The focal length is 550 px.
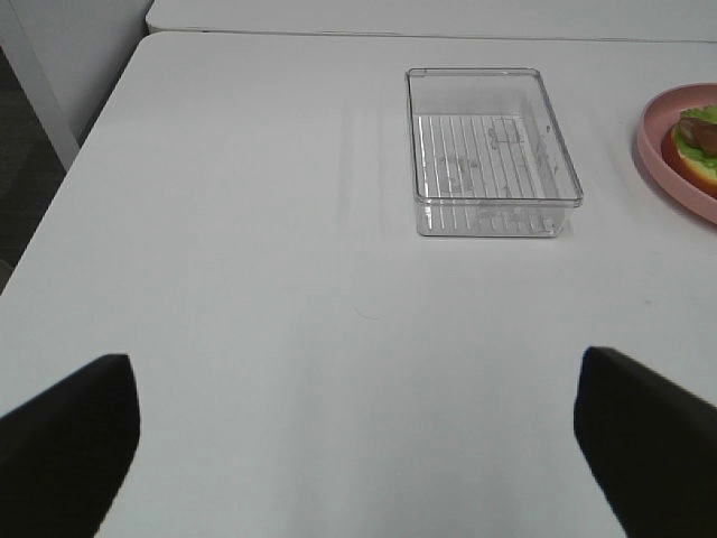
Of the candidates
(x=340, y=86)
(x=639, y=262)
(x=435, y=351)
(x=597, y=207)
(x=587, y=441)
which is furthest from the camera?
(x=340, y=86)

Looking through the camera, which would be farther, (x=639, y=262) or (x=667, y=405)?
(x=639, y=262)

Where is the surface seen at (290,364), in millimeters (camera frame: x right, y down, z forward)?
(-47, 86, 396)

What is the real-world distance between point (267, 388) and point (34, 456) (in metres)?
0.31

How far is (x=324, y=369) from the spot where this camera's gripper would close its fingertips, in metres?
0.28

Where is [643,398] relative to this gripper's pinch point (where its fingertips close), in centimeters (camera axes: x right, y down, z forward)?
(5.0, -0.5, -2.4)

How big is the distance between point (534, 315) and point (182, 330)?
0.27 meters

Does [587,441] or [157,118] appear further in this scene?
[157,118]

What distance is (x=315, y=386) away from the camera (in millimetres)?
386

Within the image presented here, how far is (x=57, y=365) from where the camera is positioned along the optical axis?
395mm

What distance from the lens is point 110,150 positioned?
550 mm

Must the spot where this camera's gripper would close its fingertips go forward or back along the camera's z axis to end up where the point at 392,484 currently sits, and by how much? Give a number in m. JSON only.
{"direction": "forward", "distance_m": 0.222}

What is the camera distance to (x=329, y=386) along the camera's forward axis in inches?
15.17

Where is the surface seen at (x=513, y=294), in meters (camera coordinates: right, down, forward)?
(0.125, 0.039, 0.440)

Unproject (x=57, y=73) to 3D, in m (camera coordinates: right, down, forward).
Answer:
(-0.294, -0.169, 0.550)

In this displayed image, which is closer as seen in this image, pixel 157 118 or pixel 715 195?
pixel 715 195

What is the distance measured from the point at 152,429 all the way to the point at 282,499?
9.9 cm

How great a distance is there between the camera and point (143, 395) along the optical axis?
38.1 centimetres

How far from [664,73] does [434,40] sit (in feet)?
0.89

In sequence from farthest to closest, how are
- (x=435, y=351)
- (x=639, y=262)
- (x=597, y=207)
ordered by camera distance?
(x=597, y=207) > (x=639, y=262) > (x=435, y=351)

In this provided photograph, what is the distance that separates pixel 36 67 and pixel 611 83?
598mm

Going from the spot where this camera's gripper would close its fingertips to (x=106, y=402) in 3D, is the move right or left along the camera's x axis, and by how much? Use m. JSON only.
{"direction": "left", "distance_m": 0.047}

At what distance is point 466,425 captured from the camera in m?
0.37

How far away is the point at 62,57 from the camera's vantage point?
21.92 inches

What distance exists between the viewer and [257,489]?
341 mm

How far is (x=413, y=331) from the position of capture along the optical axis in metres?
0.41

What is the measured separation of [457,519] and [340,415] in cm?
9.5
